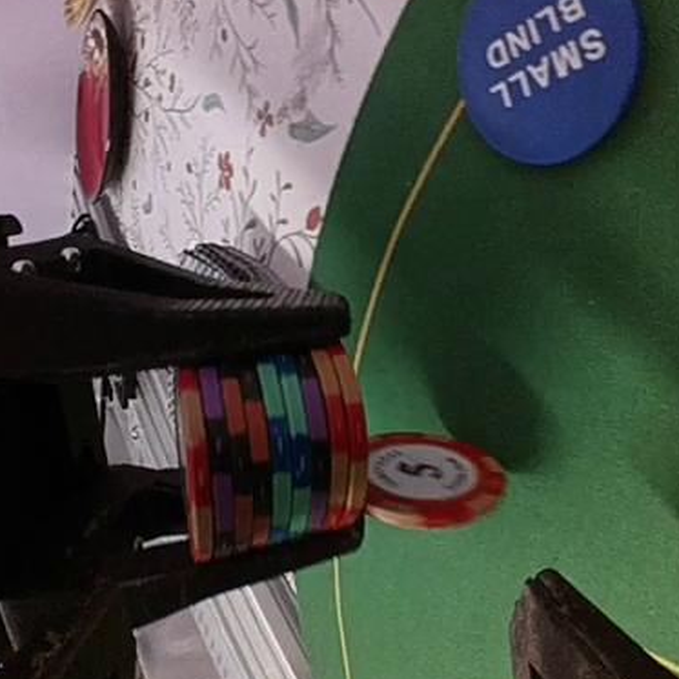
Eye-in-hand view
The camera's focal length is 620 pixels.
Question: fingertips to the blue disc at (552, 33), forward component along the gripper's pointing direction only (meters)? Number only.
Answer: 0.061

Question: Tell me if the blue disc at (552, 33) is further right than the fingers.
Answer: Yes.

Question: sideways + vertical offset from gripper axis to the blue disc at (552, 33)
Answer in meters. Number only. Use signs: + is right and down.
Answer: [0.047, -0.087]

